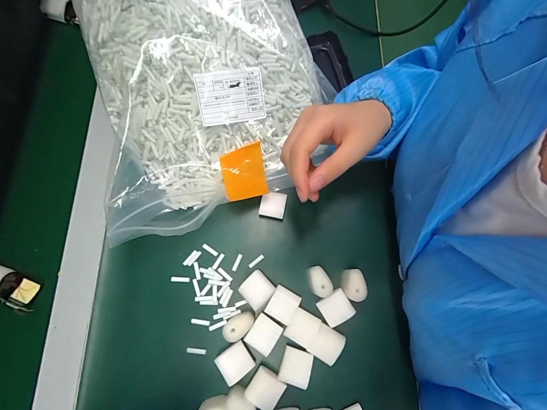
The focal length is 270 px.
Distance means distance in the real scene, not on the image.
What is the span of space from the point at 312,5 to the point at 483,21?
0.317 metres

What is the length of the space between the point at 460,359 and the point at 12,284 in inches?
19.32

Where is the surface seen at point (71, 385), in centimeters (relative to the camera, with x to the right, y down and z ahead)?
(-23.3, 20.9, 31.2)

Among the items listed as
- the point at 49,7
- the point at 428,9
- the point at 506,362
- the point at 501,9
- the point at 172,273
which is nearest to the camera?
the point at 506,362

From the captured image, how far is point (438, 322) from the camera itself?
0.216m

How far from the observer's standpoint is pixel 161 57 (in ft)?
1.014

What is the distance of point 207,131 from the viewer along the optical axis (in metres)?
0.351

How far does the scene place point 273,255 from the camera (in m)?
0.355

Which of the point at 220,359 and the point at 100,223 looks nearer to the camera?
the point at 220,359

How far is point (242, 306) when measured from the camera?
33.9cm

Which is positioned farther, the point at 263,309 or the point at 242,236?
the point at 242,236

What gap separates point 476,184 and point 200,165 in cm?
30.1

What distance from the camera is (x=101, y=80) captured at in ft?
1.099

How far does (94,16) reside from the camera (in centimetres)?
33.3

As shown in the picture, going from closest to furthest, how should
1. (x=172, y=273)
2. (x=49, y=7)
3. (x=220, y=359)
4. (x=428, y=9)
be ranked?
(x=220, y=359)
(x=172, y=273)
(x=49, y=7)
(x=428, y=9)

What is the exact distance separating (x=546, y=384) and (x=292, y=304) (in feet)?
0.736

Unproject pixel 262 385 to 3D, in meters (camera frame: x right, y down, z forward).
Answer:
(-0.012, 0.205, 0.306)

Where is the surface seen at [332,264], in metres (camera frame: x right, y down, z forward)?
(0.077, 0.078, 0.353)

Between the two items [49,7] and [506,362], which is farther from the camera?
[49,7]

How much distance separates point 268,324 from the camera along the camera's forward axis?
322 mm

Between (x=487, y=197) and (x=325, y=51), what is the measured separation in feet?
1.135

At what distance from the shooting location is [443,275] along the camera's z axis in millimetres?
207

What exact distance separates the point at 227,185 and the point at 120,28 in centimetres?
22.2
